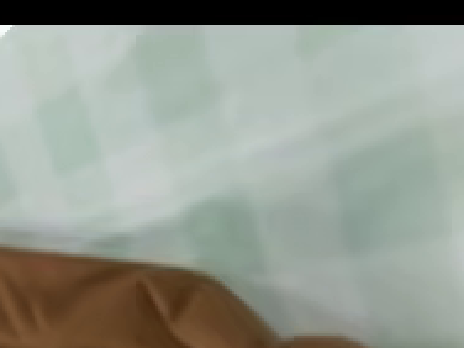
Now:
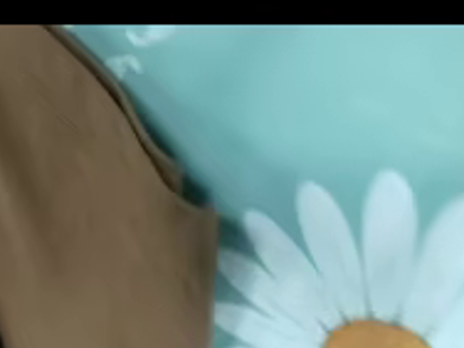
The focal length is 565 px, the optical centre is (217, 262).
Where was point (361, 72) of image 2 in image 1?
out of view
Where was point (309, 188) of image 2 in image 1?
out of view
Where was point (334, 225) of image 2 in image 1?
out of view
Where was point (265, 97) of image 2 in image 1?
out of view
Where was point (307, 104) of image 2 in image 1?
out of view
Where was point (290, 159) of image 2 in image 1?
out of view
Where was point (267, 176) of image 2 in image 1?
out of view
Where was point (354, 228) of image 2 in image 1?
out of view
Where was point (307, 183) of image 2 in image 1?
out of view
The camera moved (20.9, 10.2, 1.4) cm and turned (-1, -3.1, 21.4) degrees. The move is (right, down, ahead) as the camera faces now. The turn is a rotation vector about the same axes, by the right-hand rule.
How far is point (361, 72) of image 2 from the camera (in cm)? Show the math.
In image 1: out of view, so can't triangulate
Depth by eye: about 14.9 cm
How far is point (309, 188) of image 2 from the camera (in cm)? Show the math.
In image 1: out of view, so can't triangulate
Depth by eye: about 17.4 cm
